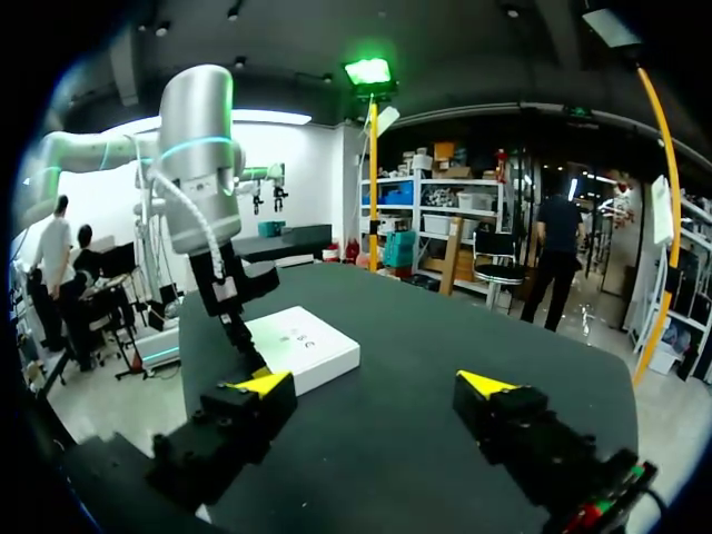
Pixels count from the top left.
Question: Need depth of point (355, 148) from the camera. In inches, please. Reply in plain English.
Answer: In camera coordinates, point (355, 148) has a depth of 134.8 inches.

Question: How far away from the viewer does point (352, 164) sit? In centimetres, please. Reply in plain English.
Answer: Point (352, 164) lies at roughly 347.3 centimetres from the camera.

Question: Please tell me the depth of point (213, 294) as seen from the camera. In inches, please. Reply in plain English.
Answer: The estimated depth of point (213, 294) from the camera is 9.0 inches.

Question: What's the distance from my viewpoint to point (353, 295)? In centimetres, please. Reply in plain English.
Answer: Seen from the camera, point (353, 295) lies at a depth of 69.0 centimetres.

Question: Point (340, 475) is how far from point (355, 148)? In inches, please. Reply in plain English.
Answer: The segment joining point (355, 148) and point (340, 475) has a length of 161.2 inches.

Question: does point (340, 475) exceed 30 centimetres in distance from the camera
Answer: no

